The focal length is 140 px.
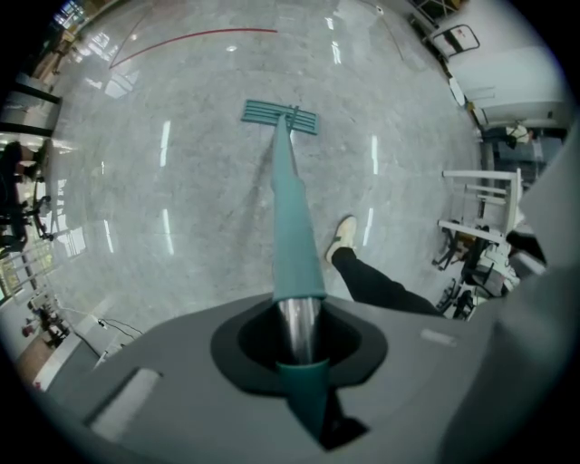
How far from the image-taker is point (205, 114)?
41.3cm

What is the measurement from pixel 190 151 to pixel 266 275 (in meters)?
0.664

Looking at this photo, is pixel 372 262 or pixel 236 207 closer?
pixel 236 207

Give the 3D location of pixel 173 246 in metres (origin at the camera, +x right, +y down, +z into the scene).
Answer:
(-0.544, 0.084, 0.517)

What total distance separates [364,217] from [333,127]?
49.5 cm

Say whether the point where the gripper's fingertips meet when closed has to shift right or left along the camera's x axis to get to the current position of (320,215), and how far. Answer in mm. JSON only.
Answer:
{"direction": "right", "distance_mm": 136}

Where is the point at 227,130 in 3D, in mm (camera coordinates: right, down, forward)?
(-260, -408, 457)

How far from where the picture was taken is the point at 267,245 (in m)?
0.621

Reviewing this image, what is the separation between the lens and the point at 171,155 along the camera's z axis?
0.423 meters

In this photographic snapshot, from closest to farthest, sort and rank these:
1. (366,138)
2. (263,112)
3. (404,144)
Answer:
1. (263,112)
2. (366,138)
3. (404,144)

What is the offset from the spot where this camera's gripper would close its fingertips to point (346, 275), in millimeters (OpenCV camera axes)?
(216, 133, 392)

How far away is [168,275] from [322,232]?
82.1 cm

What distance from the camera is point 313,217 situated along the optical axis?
0.635 meters

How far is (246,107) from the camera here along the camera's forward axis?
0.444 metres

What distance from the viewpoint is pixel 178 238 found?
1.691ft

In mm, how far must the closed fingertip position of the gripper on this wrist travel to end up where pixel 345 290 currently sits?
858

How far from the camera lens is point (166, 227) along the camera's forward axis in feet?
1.606

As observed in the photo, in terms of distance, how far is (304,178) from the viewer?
581mm

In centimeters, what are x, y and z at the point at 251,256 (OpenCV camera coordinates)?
(-18.2, 12.7, 61.6)

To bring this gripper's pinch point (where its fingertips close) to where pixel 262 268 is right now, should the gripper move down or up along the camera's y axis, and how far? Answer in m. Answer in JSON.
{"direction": "down", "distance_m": 0.141}

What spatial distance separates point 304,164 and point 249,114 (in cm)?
32.2

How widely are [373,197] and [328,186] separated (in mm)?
301

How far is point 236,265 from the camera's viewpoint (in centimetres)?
61.2

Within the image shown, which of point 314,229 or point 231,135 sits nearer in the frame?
point 231,135

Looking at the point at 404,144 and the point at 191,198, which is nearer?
the point at 191,198

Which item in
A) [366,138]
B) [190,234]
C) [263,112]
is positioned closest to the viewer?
[263,112]

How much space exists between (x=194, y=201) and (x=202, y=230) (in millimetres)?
130
